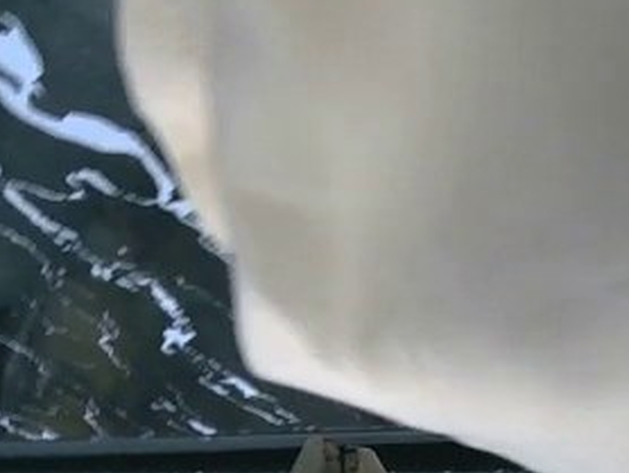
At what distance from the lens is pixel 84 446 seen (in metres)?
0.442

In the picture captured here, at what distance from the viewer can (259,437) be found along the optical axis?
0.383m

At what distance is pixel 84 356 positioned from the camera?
0.347m

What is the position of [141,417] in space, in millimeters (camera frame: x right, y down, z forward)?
(-77, 80, 390)

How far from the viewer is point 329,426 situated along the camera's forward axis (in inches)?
13.89

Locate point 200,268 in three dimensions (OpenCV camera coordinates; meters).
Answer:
(-0.035, 0.010, 0.272)

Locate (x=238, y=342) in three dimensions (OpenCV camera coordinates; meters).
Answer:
(-0.026, 0.037, 0.309)

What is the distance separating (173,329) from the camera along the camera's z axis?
31.1cm

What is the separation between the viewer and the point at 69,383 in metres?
0.373

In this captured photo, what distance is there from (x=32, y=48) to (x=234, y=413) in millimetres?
195

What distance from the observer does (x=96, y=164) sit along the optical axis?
0.239 metres

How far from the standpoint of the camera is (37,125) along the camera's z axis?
0.230 m

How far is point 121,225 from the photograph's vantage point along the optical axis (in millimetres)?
261
